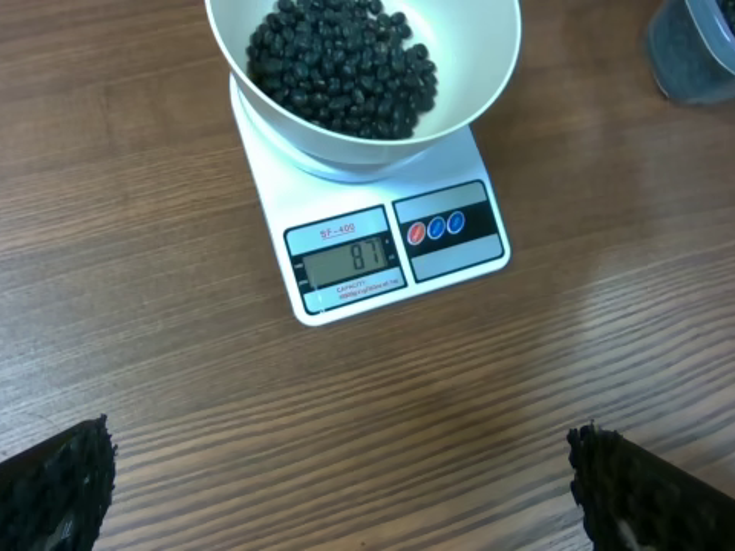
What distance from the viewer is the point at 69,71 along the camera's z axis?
1.049 feet

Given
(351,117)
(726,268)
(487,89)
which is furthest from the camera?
(726,268)

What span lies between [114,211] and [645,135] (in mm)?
403

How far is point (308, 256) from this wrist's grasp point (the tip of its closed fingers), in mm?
218

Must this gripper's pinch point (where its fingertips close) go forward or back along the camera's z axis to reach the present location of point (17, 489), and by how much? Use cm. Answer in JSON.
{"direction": "back", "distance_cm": 2.7}

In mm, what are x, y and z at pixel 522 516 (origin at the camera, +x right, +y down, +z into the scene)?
(101, 156, 322)

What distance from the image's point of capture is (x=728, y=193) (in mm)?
410

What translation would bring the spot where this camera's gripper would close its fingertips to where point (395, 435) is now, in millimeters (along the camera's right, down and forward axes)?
(21, 68, 220)

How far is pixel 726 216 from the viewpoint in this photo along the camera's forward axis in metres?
0.41

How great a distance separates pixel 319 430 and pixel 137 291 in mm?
141

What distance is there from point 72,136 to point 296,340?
194 millimetres

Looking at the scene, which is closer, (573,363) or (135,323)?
(135,323)

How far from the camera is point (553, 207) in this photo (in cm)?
37.3

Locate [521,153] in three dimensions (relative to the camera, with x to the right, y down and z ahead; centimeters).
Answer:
(11.6, -9.2, 37.7)

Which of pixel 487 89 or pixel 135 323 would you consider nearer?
pixel 487 89

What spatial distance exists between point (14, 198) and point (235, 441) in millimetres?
201

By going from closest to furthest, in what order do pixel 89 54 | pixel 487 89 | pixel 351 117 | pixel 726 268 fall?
pixel 487 89
pixel 351 117
pixel 89 54
pixel 726 268

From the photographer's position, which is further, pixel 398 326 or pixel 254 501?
pixel 398 326

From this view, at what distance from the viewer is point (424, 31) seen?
0.33 m

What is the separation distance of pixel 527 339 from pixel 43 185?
1.086ft

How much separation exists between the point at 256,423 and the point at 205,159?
0.17 meters

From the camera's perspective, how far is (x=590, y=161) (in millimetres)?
388

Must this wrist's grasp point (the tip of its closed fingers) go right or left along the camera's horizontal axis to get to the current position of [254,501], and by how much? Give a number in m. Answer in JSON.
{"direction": "left", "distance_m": 0.063}

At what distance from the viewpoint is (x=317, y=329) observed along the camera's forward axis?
12.53 inches

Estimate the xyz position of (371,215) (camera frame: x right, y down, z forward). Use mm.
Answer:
(2, -38, 318)

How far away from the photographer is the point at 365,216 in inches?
12.47

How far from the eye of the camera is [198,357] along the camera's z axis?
30.0cm
